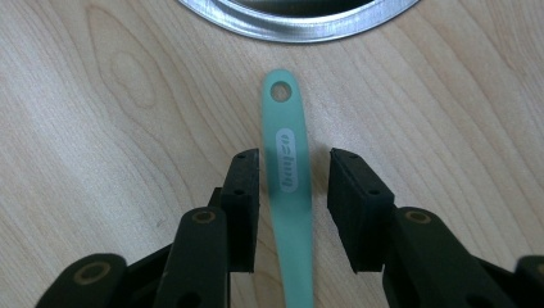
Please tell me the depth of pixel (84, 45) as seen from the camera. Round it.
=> 11 centimeters
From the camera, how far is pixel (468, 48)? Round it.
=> 11 centimeters
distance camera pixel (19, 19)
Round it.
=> 11 centimeters
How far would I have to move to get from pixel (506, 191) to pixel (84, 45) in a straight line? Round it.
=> 18 centimeters
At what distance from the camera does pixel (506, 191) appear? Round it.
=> 12 centimeters
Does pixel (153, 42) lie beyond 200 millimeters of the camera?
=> no
